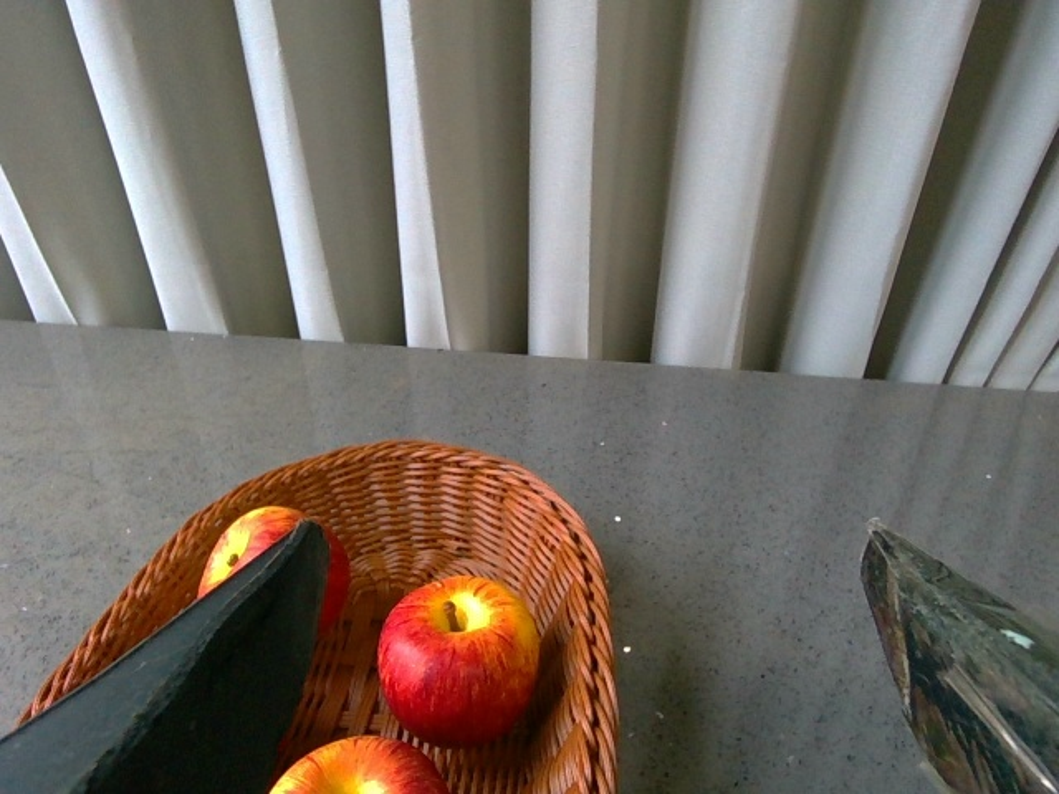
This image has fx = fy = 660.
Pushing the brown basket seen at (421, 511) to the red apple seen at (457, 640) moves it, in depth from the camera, closer
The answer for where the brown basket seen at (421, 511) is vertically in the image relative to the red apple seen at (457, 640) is up.
